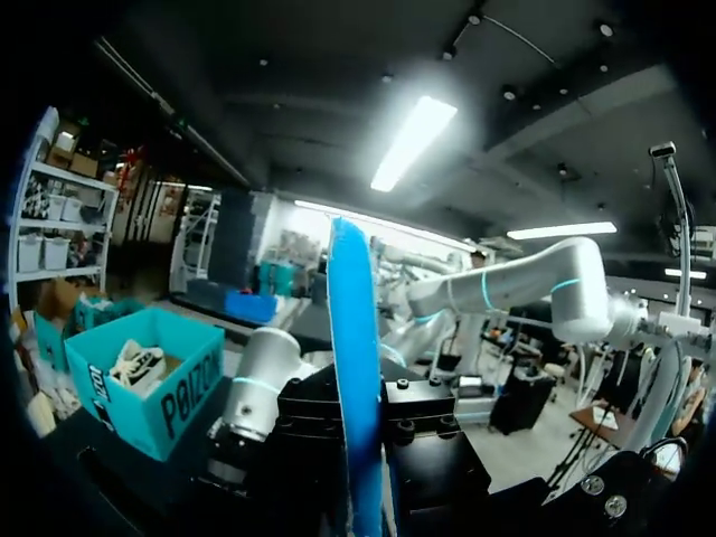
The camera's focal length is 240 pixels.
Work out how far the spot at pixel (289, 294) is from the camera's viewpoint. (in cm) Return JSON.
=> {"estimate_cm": 204}
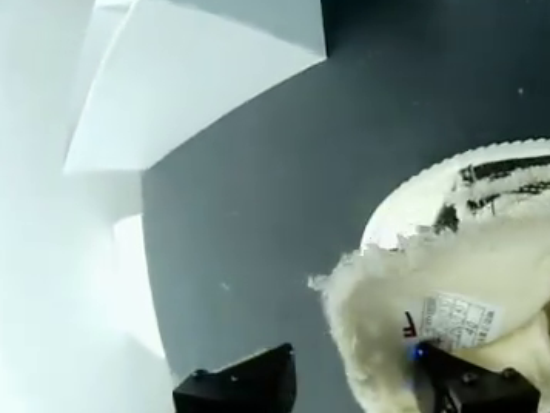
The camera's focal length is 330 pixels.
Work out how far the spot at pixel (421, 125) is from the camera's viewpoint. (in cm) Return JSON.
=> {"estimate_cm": 17}
